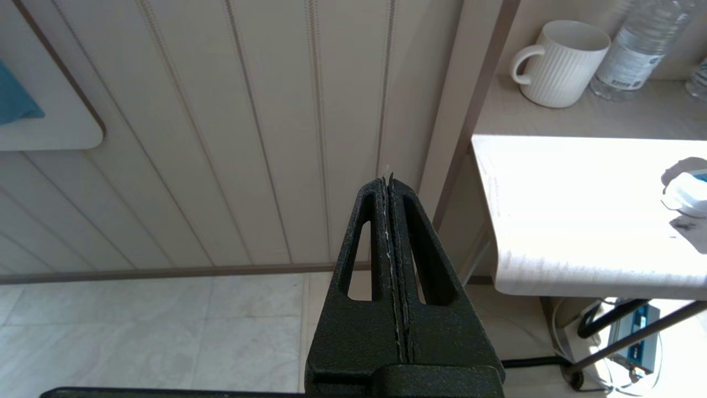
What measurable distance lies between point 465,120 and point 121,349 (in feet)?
3.866

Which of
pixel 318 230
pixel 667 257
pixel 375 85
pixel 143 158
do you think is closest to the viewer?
pixel 667 257

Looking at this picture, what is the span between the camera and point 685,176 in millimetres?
435

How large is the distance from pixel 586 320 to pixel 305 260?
2.914 feet

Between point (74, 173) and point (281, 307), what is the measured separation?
0.666 meters

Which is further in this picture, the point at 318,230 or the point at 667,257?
the point at 318,230

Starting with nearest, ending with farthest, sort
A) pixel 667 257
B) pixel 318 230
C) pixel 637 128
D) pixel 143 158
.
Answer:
pixel 667 257, pixel 637 128, pixel 143 158, pixel 318 230

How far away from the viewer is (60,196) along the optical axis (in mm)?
925

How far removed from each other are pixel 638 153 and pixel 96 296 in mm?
1472

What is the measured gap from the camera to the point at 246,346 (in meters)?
1.080

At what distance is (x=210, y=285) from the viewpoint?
1.199m

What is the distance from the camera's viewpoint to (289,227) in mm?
1058

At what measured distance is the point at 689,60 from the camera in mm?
565

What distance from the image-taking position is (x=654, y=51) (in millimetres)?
497

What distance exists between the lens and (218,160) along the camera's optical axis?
82.8cm

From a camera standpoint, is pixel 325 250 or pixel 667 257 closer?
pixel 667 257

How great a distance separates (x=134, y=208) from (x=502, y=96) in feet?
3.098

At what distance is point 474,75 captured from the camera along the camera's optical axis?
446 mm

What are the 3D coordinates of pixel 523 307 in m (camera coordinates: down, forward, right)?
(0.331, 1.150, 0.545)

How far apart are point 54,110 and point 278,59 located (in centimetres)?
46.6

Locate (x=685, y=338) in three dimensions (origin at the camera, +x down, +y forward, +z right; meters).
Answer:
(0.410, 1.086, 1.008)

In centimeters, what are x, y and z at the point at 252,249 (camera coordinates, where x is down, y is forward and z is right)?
(14.5, 116.3, -33.0)
